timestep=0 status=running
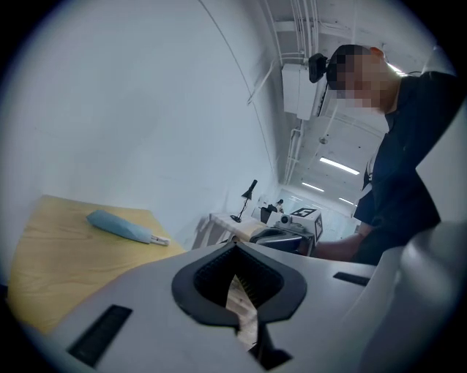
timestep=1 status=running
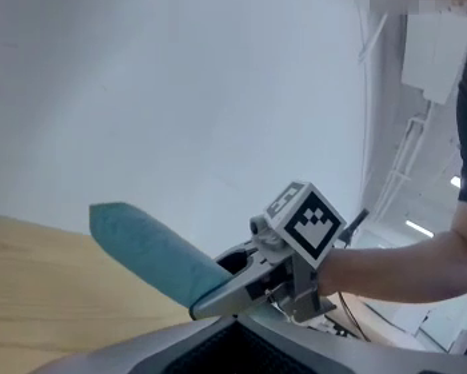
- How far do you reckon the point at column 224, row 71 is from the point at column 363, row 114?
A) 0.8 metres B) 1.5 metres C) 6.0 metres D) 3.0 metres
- B) 1.5 metres
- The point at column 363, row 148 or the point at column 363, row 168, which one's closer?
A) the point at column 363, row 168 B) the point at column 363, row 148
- B) the point at column 363, row 148
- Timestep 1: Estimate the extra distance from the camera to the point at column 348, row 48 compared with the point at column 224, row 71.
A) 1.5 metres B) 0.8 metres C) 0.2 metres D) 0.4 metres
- D) 0.4 metres
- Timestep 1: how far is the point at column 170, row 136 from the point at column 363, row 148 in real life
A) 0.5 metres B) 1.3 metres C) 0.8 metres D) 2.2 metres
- D) 2.2 metres
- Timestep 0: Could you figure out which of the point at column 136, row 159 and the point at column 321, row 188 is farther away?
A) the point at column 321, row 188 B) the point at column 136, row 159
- A) the point at column 321, row 188
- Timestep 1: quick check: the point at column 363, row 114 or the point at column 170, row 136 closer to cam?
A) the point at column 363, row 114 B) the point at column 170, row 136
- B) the point at column 170, row 136
